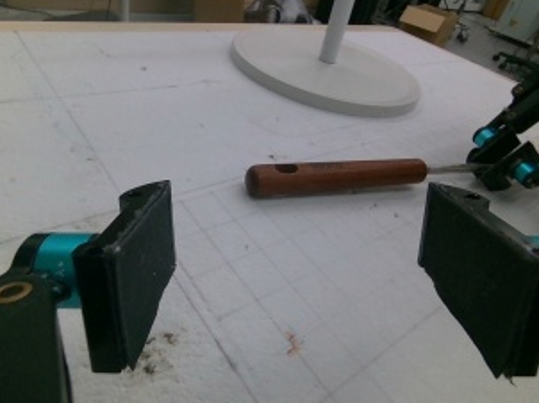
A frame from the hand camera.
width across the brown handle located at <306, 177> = 2 centimeters
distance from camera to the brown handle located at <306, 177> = 23 centimeters
